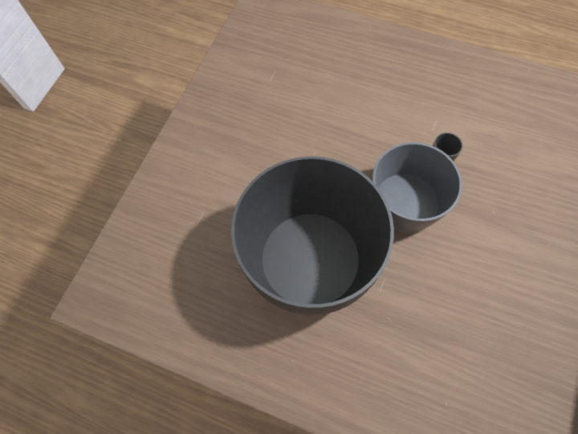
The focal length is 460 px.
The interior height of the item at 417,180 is 89 mm.
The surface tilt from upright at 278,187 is 7°.
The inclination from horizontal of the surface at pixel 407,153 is 82°.
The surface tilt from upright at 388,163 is 9°.
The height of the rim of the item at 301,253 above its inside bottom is 158 mm.
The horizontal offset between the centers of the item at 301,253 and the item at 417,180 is 222 mm.
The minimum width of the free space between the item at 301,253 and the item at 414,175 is 22 mm.
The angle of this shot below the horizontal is 67°.
